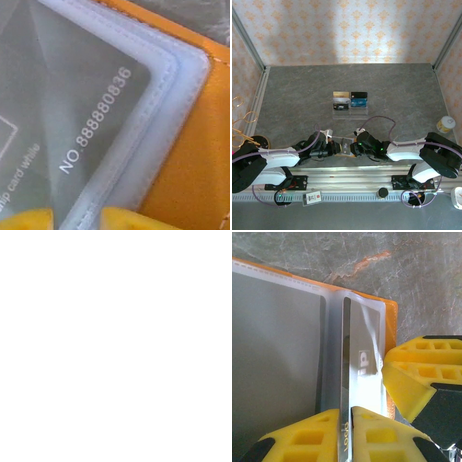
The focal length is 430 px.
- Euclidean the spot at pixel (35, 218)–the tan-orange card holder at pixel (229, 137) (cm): 4.3
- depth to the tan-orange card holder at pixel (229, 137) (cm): 9.3
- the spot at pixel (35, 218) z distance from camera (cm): 8.5
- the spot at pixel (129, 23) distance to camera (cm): 9.8
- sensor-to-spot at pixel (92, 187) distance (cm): 9.7
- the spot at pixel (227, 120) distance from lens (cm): 9.3
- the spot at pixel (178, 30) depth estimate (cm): 9.9
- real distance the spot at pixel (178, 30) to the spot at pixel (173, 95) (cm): 1.6
